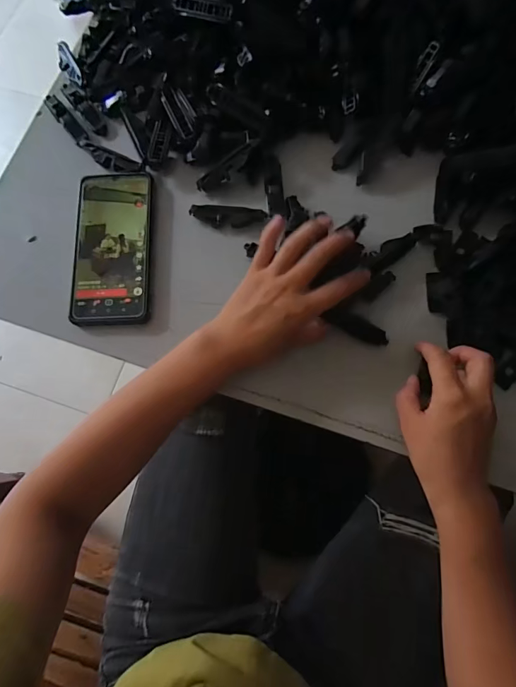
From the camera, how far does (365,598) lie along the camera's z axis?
1.555 feet

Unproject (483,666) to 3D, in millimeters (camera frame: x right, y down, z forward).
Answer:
(164, 235, 296)

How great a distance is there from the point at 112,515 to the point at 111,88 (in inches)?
23.32

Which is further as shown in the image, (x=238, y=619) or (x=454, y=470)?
(x=238, y=619)

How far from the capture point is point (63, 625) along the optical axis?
58.5 centimetres

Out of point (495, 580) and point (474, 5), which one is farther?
point (474, 5)

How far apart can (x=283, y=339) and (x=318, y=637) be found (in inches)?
14.20

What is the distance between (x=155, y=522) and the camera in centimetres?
45.8

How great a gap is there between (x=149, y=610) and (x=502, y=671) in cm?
33.2

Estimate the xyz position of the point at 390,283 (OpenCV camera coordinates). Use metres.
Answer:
(0.133, -0.061, 0.402)

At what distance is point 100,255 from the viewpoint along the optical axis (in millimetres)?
413

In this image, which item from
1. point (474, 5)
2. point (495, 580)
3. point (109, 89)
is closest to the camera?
point (495, 580)

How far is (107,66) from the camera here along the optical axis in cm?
46.5

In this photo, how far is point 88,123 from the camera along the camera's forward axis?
0.459 meters

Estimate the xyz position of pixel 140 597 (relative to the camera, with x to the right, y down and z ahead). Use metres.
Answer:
(-0.129, 0.277, 0.441)

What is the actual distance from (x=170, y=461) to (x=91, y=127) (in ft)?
1.313

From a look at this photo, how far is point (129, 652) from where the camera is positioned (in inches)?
16.76

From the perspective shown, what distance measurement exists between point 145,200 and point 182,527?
36.8 cm

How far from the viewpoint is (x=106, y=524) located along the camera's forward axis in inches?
24.43

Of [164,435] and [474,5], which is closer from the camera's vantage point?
[164,435]

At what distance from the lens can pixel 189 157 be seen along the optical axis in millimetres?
440

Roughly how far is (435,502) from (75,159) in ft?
1.640

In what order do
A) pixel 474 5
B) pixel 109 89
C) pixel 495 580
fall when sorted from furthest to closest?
pixel 109 89, pixel 474 5, pixel 495 580
